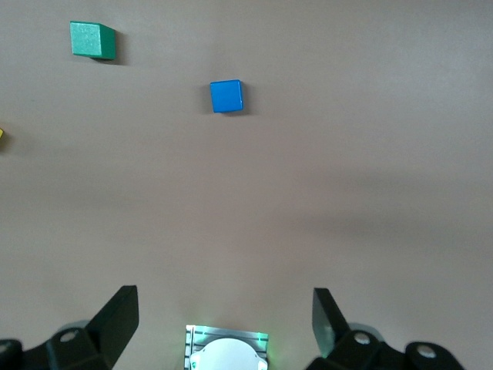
teleop here, will the blue block @ (226, 95) fit between the pads at 2 cm open?
(A) No
(B) Yes
A
What is the depth value of the green cube?
(A) 24.6 cm
(B) 47.2 cm
B
What distance separates the blue block @ (226, 95) from the camera?
(A) 31.3 cm
(B) 19.8 cm
(C) 49.5 cm
(D) 78.2 cm
C
Roughly how far is the blue block @ (226, 95) from the green cube @ (93, 38) in the actual scene?
(A) 22.9 cm
(B) 12.0 cm
A
